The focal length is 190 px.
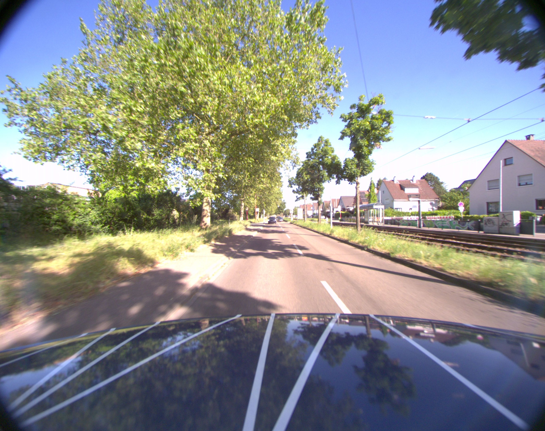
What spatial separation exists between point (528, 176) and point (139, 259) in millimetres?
39426

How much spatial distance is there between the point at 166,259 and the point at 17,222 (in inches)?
309

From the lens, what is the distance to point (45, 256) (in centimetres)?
591

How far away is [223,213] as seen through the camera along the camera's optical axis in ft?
168

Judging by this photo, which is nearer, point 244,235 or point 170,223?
point 244,235

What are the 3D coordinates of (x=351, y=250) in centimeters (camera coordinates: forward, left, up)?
(912, -370, -156)

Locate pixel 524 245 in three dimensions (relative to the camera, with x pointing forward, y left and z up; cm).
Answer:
(959, -1259, -137)

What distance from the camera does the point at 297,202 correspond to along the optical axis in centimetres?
3319

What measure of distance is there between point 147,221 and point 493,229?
24.9m

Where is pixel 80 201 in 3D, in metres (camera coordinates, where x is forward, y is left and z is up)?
(11.16, 11.25, 0.96)

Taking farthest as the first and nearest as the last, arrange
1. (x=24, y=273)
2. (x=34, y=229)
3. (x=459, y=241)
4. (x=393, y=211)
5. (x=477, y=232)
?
(x=393, y=211)
(x=477, y=232)
(x=459, y=241)
(x=34, y=229)
(x=24, y=273)

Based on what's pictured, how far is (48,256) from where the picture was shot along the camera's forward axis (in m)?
5.91

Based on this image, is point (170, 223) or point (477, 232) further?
point (170, 223)

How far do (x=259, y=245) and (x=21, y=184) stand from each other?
35.9 ft

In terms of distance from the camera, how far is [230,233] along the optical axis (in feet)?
48.6

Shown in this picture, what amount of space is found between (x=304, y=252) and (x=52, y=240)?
11.4 meters

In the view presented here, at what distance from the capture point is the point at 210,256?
787cm

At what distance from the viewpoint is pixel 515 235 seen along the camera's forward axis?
36.9ft

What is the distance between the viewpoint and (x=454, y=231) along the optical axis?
15.3 metres

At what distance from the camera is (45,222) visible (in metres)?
9.32

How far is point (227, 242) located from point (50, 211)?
8769 millimetres

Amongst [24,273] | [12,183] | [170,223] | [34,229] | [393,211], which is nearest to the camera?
[24,273]

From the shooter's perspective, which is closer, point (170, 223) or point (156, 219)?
point (156, 219)
